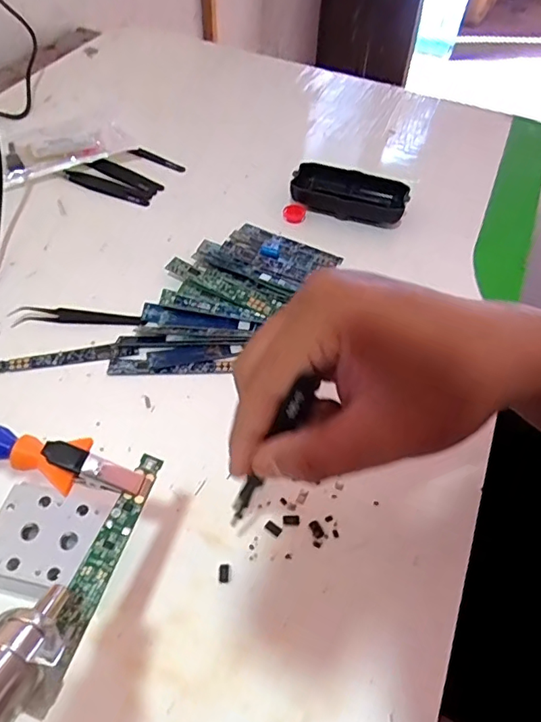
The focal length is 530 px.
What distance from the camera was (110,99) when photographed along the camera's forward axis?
24.17 inches

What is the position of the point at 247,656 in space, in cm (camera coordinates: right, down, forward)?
(-1.2, 15.5, 27.8)

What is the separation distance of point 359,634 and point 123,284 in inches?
12.24

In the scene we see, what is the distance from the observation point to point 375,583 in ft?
1.003

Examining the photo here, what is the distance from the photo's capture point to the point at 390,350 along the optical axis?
0.660ft

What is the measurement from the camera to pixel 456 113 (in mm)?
676

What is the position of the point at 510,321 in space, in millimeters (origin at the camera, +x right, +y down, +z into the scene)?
(107, -18, 235)

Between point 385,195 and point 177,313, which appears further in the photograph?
point 385,195

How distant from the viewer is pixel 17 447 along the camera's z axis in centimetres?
23.7

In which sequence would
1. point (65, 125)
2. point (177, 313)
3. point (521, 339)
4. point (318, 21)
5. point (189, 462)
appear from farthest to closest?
point (318, 21) > point (65, 125) > point (177, 313) > point (189, 462) > point (521, 339)

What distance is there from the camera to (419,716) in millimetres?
267

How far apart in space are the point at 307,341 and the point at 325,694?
0.626 feet

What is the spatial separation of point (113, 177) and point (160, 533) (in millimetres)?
375

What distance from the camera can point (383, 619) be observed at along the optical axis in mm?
294

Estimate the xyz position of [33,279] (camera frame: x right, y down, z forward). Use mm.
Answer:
(-198, -68, 438)

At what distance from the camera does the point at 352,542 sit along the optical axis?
318mm

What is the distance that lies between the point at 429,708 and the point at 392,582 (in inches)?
2.42

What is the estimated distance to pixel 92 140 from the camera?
0.534 m

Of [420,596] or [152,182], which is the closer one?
[420,596]

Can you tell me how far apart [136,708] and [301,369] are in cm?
19.4

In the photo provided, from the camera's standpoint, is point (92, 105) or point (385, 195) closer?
point (385, 195)

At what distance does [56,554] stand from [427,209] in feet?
2.275

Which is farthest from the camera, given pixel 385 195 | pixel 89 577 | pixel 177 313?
pixel 385 195
